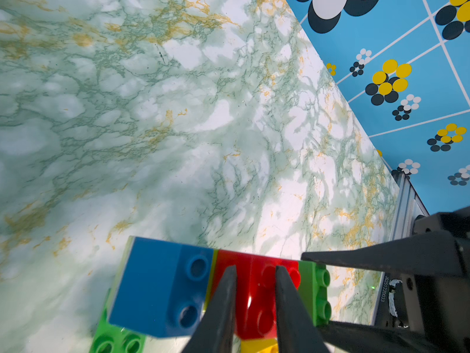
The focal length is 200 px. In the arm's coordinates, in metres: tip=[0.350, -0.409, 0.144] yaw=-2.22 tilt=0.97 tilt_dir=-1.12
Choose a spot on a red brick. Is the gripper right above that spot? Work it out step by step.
Red brick: at (257, 293)
Spot straight below the gripper: (250, 277)
Offset right in the picture ≈ 0.001 m
Offset up in the picture ≈ -0.007 m
Picture right, in the arm's axes = (cos(yaw), sin(yaw)) = (cos(-2.22), sin(-2.22)) = (-0.605, -0.797)
Picture up, in the arm's axes = (-sin(yaw), cos(yaw)) = (0.797, -0.605)
Move = offset right × picture right + offset up × picture up = 0.001 × (-0.605, -0.797) + (-0.007) × (0.797, -0.605) = (-0.006, 0.003) m
Goal = tip + move = (0.350, -0.409) + (-0.006, 0.003) = (0.344, -0.406) m
Length of the move = √((-0.006)² + 0.003²) = 0.007 m
Lined up (within 0.02 m)? 0.007 < 0.02, so yes
